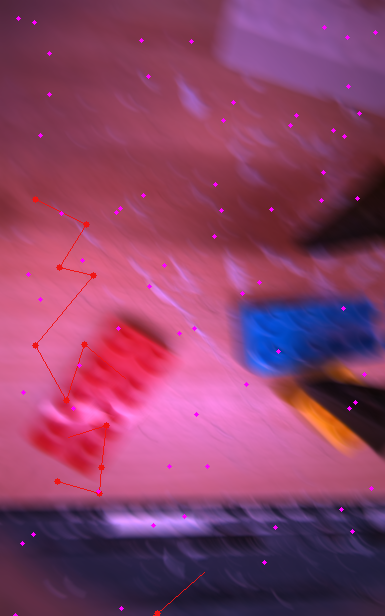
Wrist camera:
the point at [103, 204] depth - 124 mm
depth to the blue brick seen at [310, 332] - 107 mm
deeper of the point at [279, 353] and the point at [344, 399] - The point at [279, 353]
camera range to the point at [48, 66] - 125 mm
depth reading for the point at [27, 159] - 122 mm
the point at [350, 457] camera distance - 130 mm
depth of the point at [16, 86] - 123 mm
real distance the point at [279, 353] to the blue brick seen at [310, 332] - 20 mm
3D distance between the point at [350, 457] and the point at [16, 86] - 284 mm
